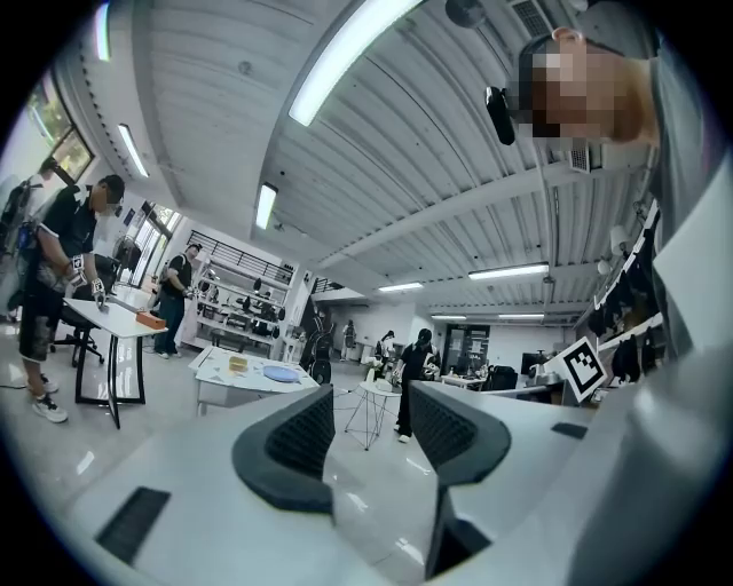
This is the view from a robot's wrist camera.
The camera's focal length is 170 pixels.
am i right that pixel column 395, row 192 is further from camera than the table seen at column 230, row 383
Yes.
Tell me the distance from the camera to pixel column 336, row 313.
From the viewpoint of this photo, pixel column 336, row 313 is 596 cm away.
Can you tell how far pixel column 314, row 227 is from the camera?
The distance from the camera to pixel column 314, row 227 comes out to 307 cm.
For this image, determine the depth of pixel column 310, row 169.
From the viewpoint of this photo, pixel column 310, row 169 is 180 cm away.
